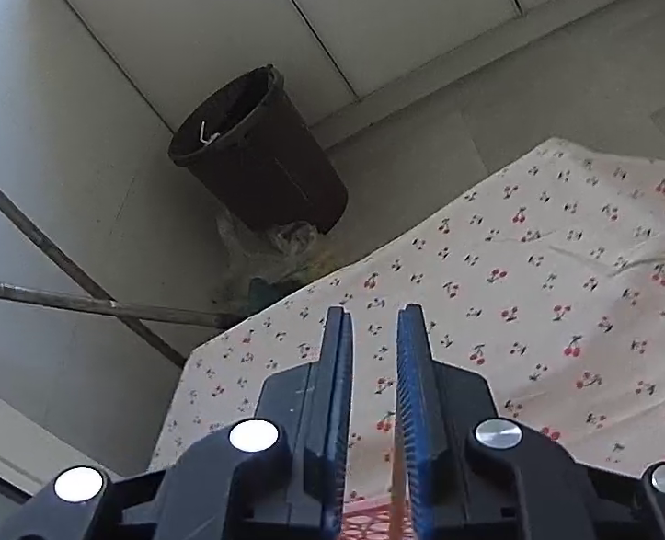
**Question:** Along the viewing direction, how far away is the spot at [115, 458], in cm?
**Answer:** Around 73.1 cm.

**Question:** Along the viewing direction, how far away is the spot at [372, 168], in cm?
**Answer:** Around 117.1 cm.

**Question:** Along the viewing direction, how far away is the spot at [196, 264], in cm?
**Answer:** Around 111.8 cm.

**Question:** Along the viewing direction, how far away is the spot at [167, 176], in cm?
**Answer:** Around 114.8 cm.

**Question:** Along the viewing direction, how far away is the spot at [289, 344], in cm?
**Answer:** Around 55.5 cm.

**Question:** Along the viewing direction, how far away is the spot at [21, 48], in cm?
**Answer:** Around 84.7 cm.

